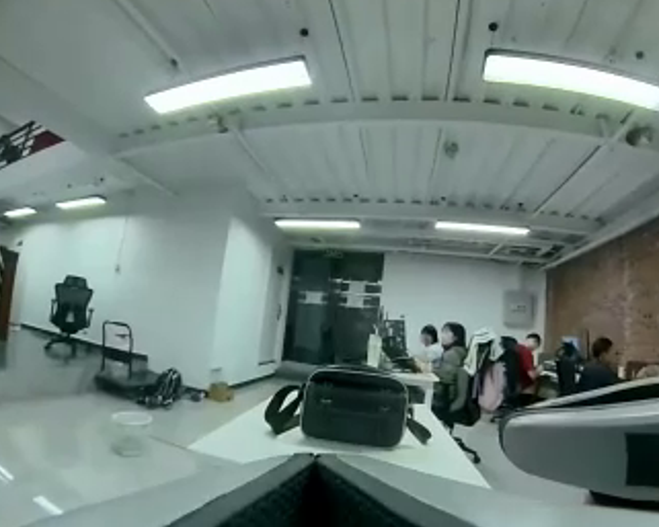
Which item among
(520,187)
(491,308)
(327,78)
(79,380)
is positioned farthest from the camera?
(491,308)

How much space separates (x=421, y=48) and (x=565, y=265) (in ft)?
14.07

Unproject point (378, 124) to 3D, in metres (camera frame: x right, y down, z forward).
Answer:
(0.398, -1.124, 2.421)

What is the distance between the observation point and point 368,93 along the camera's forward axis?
2357 millimetres

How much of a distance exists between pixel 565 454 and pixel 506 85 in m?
2.66

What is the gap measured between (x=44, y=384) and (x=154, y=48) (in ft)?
10.88

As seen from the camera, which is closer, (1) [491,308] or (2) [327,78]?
(2) [327,78]

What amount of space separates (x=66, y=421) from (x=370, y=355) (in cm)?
259.2

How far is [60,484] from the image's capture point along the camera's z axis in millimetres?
1079

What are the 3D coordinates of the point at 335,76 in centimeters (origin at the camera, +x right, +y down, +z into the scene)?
(6.0, -142.6, 222.4)

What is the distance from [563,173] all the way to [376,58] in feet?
7.60

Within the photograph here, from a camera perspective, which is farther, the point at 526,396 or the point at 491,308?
the point at 491,308

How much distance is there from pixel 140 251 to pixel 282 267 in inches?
89.71

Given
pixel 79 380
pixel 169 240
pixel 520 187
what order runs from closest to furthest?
1. pixel 79 380
2. pixel 520 187
3. pixel 169 240

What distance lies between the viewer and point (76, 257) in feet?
13.90

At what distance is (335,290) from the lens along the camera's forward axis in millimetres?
5095

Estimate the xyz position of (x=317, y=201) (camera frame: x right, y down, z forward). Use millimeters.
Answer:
(-174, -905, 4526)

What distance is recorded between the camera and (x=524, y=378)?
3.32 m

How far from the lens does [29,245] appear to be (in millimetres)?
4542

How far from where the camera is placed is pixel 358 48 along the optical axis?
1936mm

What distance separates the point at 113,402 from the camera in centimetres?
252.8

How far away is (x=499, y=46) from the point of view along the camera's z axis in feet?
5.56

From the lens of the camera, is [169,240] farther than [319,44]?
Yes
